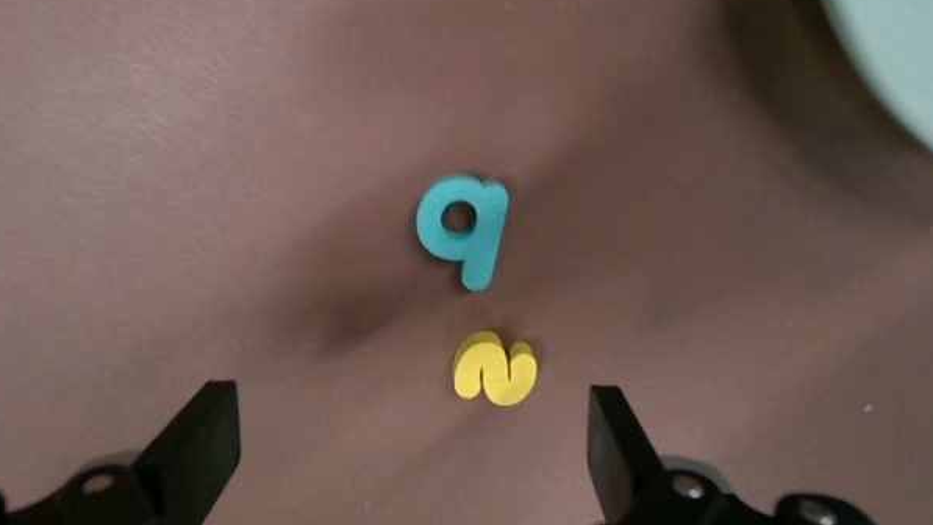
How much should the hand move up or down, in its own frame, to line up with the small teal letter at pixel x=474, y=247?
Up: 3.9 centimetres

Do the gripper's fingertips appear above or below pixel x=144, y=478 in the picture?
Above

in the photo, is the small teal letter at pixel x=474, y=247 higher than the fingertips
Yes

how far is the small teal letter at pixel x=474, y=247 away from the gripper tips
Roughly 4.4 centimetres

